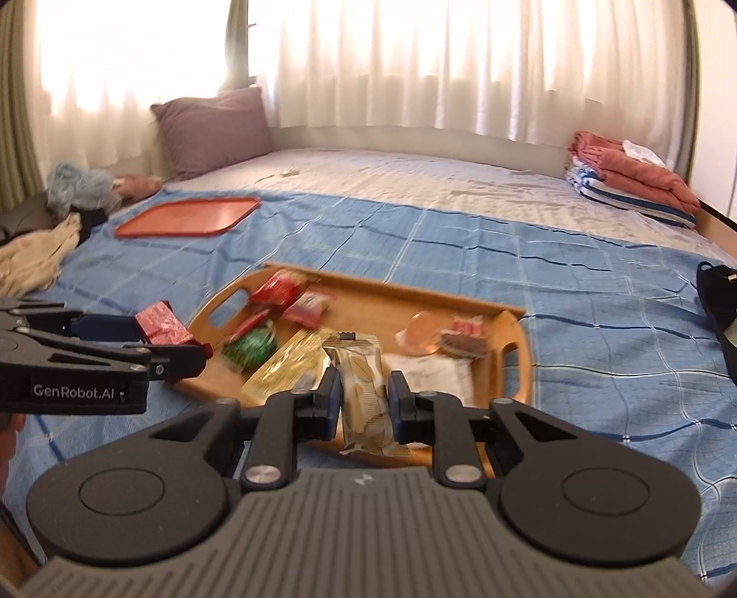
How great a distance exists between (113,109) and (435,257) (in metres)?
1.336

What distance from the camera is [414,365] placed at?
1.049 ft

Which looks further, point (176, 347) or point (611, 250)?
point (611, 250)

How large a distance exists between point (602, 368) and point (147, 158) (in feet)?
5.369

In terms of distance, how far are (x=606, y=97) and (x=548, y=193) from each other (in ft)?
2.362

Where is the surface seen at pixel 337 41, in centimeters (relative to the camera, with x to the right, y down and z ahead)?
(-13.9, -125.1, 135.7)

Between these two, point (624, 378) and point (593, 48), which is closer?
point (624, 378)

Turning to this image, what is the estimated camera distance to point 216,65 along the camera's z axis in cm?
136.4

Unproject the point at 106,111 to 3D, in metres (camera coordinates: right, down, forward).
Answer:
(-1.004, -0.707, 0.896)

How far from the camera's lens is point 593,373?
1.104 feet

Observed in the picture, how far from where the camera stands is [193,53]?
121.2 cm

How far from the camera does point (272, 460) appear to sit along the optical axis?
0.200 ft

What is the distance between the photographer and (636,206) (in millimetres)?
966

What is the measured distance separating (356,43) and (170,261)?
143.0cm

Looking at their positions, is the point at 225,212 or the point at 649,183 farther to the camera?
the point at 649,183

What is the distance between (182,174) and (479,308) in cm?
135.5

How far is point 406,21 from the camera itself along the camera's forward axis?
3.988 feet

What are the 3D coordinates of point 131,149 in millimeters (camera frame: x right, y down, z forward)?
(-962, -597, 1078)

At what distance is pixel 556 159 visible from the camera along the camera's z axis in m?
1.358

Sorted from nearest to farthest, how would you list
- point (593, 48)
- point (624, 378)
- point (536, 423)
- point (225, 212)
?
point (536, 423) < point (624, 378) < point (225, 212) < point (593, 48)

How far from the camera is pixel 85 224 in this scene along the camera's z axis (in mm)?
721

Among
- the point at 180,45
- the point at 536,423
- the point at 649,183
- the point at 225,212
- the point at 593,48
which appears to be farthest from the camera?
the point at 180,45

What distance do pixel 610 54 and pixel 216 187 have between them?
181.4cm
